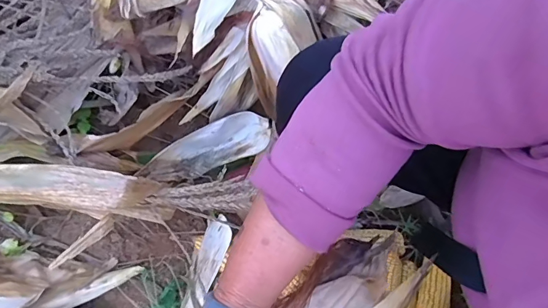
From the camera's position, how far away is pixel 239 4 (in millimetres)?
652

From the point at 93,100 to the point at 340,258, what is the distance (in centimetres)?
49.0

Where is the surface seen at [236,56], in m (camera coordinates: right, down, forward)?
(-0.061, -0.156, 0.673)

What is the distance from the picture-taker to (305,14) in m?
0.619

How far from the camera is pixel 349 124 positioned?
0.298 meters

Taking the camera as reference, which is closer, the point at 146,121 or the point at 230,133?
the point at 146,121

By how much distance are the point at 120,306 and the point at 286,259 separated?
579mm

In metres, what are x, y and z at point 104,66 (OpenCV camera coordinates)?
(-0.262, -0.135, 0.652)

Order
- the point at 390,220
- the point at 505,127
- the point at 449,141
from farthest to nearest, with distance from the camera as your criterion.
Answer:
1. the point at 390,220
2. the point at 449,141
3. the point at 505,127

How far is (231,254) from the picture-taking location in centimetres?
32.5

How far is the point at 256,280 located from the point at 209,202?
29.6cm

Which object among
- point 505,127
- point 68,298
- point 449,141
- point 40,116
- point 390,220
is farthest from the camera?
point 390,220

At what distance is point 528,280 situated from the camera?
0.268 m

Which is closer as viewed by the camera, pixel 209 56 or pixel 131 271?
pixel 209 56

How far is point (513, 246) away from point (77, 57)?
2.027ft

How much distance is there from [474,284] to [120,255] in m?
0.603

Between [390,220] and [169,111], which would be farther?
[390,220]

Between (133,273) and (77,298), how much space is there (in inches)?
3.82

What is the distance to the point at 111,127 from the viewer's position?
69.7 cm

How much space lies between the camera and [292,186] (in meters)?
0.309

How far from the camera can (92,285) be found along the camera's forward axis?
0.724m

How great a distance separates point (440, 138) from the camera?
275mm

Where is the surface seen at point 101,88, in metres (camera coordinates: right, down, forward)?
(-0.269, -0.103, 0.658)
